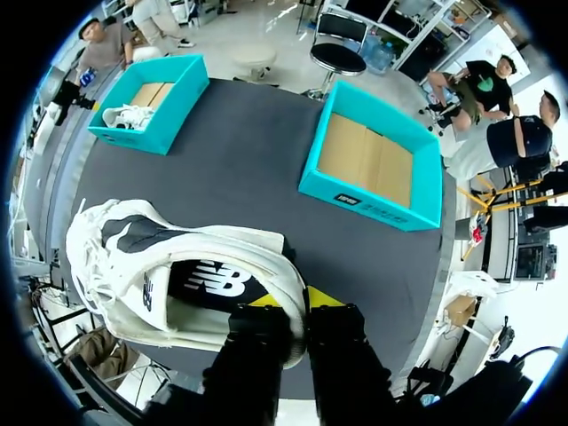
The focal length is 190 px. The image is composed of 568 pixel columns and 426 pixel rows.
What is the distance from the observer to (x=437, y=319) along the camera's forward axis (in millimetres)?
1400

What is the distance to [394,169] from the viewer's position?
0.535 meters

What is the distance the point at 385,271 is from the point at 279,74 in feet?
5.884

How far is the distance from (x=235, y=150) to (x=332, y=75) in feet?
3.602

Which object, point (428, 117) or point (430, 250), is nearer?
point (430, 250)

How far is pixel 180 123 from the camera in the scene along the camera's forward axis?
1.397 ft

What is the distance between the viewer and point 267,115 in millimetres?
484

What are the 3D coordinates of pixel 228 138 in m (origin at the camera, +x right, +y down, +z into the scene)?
(-0.192, -0.220, 0.457)

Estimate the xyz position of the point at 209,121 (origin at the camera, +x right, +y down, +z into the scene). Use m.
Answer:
(-0.263, -0.288, 0.452)

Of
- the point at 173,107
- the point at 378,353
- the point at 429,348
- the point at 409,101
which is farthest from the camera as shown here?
the point at 409,101

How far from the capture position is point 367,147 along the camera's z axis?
0.524 metres

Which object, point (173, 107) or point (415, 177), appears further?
point (415, 177)

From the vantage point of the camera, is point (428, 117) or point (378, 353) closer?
point (378, 353)

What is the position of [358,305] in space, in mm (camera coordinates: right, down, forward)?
(175, 250, 473)

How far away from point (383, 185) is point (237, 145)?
440mm

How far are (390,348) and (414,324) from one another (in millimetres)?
125

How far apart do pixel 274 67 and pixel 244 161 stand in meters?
1.618

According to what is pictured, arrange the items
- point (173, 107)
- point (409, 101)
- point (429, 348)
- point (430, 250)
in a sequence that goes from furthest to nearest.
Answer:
1. point (409, 101)
2. point (429, 348)
3. point (430, 250)
4. point (173, 107)

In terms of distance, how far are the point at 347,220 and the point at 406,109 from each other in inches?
79.86

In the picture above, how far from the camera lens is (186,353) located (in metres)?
0.368

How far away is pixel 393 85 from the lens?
1.651m

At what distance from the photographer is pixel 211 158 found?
44.4 cm

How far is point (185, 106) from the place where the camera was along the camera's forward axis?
0.405 m
